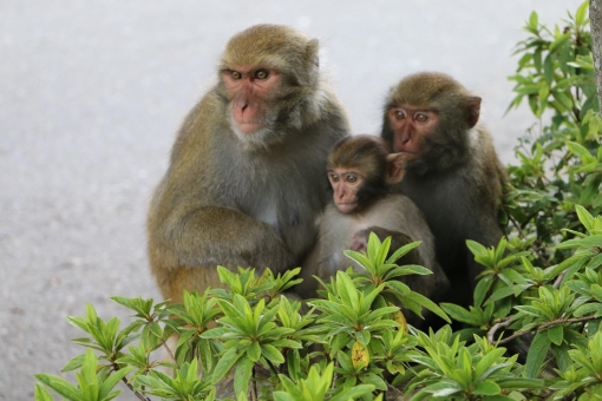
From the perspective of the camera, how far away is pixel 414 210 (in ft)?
22.3

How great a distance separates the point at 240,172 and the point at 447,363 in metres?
3.23

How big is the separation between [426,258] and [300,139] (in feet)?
2.66

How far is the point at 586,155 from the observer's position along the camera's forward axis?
6.36m

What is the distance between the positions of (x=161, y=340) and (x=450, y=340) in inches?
31.1

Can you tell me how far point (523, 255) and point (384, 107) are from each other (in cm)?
162

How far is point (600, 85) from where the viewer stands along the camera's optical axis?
4.45m

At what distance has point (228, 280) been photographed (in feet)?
15.9

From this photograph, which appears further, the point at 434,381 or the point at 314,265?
the point at 314,265

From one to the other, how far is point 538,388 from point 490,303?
1313mm

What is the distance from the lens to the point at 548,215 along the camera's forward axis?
23.9 feet

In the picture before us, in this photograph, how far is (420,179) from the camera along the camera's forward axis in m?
7.35

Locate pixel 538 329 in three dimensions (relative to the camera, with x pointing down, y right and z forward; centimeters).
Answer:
(32, 59, 453)

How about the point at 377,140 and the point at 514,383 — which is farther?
the point at 377,140

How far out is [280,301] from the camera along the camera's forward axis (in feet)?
15.2

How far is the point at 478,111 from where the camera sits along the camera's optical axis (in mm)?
7217

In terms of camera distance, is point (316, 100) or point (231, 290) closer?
point (231, 290)

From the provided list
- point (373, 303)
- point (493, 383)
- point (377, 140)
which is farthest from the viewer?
point (377, 140)

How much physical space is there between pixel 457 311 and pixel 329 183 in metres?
1.85

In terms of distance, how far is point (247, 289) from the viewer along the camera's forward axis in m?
4.83

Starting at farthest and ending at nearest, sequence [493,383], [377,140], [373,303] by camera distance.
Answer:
[377,140] → [373,303] → [493,383]

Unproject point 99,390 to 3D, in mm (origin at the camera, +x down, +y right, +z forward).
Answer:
(415, -438, 3952)

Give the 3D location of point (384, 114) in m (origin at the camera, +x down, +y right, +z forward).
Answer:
(-0.35, 0.34, 7.31)
